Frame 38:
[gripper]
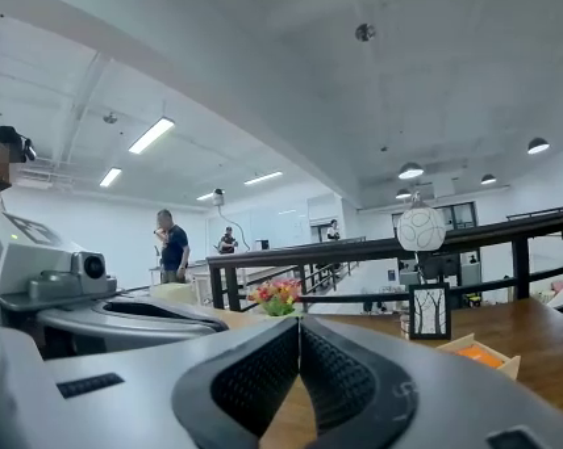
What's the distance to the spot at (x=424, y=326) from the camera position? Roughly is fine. around 0.4 m
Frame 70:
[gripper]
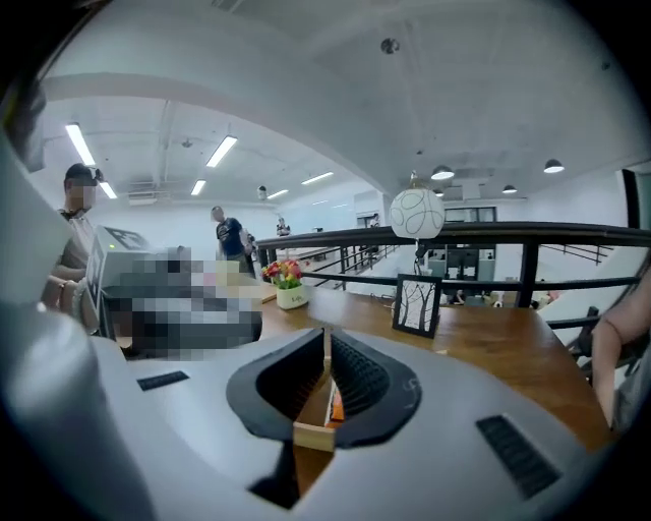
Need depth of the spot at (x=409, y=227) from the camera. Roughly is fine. around 0.3 m
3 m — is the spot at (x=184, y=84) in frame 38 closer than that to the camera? yes
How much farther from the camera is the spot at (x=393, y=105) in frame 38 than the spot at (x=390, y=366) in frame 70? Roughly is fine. 2.8 m
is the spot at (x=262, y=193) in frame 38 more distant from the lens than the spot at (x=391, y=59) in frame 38 yes
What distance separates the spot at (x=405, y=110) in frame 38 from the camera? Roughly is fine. around 3.0 m
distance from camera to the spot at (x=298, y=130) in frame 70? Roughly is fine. around 1.4 m
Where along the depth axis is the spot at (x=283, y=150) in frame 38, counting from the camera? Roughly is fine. around 2.4 m
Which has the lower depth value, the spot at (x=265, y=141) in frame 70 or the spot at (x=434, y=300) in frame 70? the spot at (x=434, y=300) in frame 70
